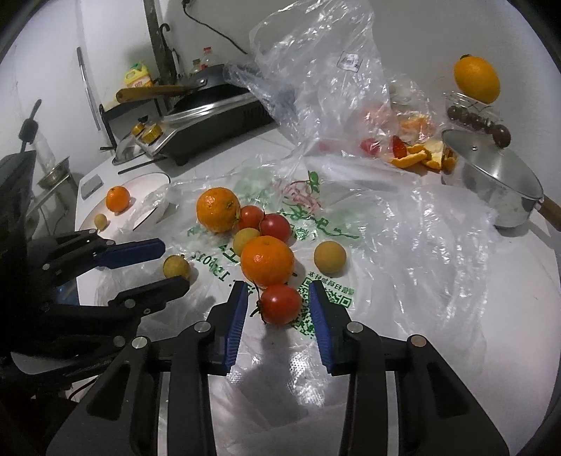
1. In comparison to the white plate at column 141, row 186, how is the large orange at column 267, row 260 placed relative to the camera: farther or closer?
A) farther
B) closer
B
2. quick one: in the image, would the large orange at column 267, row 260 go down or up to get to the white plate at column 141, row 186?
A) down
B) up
B
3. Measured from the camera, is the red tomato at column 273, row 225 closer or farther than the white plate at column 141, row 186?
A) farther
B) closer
B
